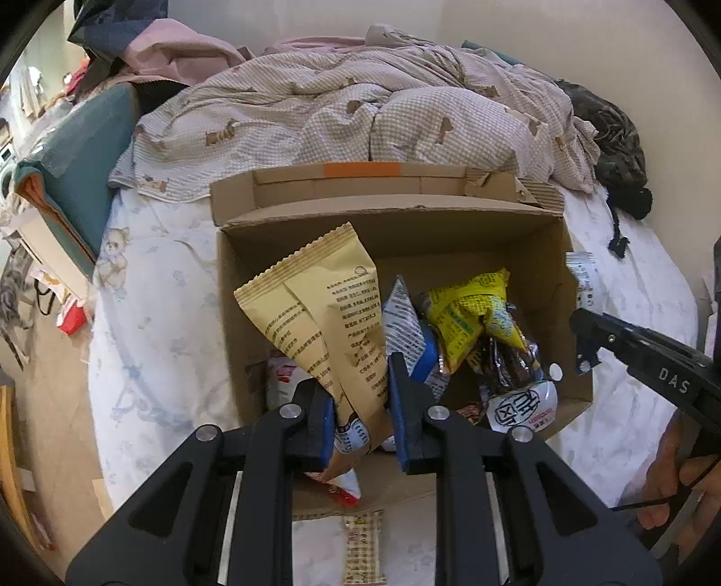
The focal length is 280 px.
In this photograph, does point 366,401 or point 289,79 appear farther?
point 289,79

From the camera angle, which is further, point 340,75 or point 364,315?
point 340,75

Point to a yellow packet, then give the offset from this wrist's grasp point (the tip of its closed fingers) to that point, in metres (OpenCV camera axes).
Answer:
[473,311], offset (0.080, -0.019, 0.056)

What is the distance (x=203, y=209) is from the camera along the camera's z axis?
0.361m

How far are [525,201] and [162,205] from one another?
51.0cm

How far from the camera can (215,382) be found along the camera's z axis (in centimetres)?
23.7

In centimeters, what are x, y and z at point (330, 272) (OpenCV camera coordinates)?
(-1.2, -0.6, 10.9)

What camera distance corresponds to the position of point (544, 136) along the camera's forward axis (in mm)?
342

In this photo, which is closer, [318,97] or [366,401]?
[366,401]

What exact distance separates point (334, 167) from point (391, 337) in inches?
8.58

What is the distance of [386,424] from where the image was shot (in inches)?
4.14

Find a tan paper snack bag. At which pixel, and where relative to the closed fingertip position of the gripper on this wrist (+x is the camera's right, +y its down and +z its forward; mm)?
(324, 316), offset (-13, -25, -31)

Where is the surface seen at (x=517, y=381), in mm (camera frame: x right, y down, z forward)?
(135, 79, 204)

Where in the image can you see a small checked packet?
(363,546)

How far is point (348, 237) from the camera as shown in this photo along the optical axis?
11.5 cm

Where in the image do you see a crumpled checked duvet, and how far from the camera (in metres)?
(361, 117), 0.392 metres

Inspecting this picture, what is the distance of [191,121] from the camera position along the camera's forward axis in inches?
15.54

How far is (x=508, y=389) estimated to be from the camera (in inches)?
8.05

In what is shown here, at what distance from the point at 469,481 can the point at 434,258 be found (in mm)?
242

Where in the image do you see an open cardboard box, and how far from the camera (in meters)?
(554, 271), 0.219 meters

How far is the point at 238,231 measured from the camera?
0.148 m

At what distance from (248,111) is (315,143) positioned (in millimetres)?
181

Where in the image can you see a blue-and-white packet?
[406,329]
